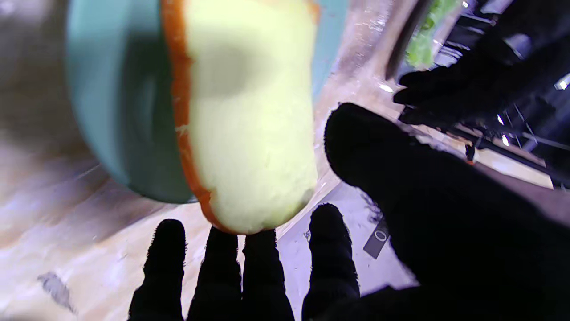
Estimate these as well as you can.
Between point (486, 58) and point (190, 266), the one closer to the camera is point (486, 58).
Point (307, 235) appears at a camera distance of 57.6 cm.
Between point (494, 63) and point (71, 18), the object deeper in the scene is point (494, 63).
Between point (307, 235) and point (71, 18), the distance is 57.1 cm.
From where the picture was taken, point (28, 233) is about 11.3 cm away.
